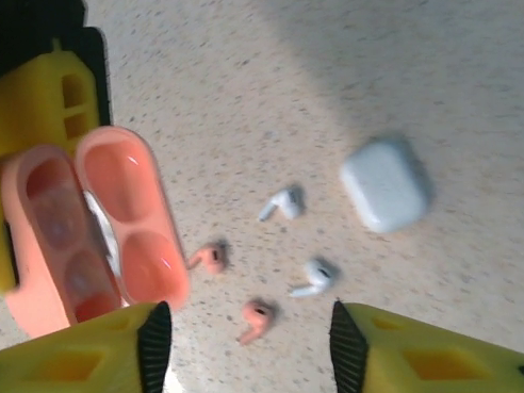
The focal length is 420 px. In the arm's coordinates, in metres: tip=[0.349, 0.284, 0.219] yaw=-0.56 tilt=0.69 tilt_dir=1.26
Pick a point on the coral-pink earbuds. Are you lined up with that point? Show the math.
Coral-pink earbuds: at (210, 256)
Spot straight below the gripper: (306, 278)
Offset right in the image ≈ -0.067 m
Offset up in the image ≈ 0.015 m
Image right, in the arm's axes = (cos(yaw), sin(yaw)) = (cos(-0.56), sin(-0.56)) = (0.847, -0.531)
Image up, in the arm's axes = (-sin(yaw), cos(yaw)) = (0.531, 0.847)
Move = offset right × image right + offset up × image up = -0.067 × (0.847, -0.531) + 0.015 × (0.531, 0.847) = (-0.049, 0.048) m
Goal = tip + move = (0.349, 0.284) + (-0.049, 0.048) = (0.300, 0.332) m
Length of the move = √((-0.049)² + 0.048²) = 0.069 m
Lined up (within 0.02 m)? 0.069 ≥ 0.02, so no
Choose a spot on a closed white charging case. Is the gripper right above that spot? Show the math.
Closed white charging case: at (386, 183)
Spot straight below the gripper: (306, 278)
Offset right in the image ≈ 0.055 m
Offset up in the image ≈ 0.061 m
Image right, in the arm's axes = (cos(yaw), sin(yaw)) = (cos(-0.56), sin(-0.56)) = (0.847, -0.531)
Image up, in the arm's axes = (-sin(yaw), cos(yaw)) = (0.531, 0.847)
Move = offset right × image right + offset up × image up = 0.055 × (0.847, -0.531) + 0.061 × (0.531, 0.847) = (0.079, 0.022) m
Goal = tip + move = (0.349, 0.284) + (0.079, 0.022) = (0.428, 0.306) m
Length of the move = √(0.079² + 0.022²) = 0.082 m
Lined up (within 0.02 m)? 0.082 ≥ 0.02, so no
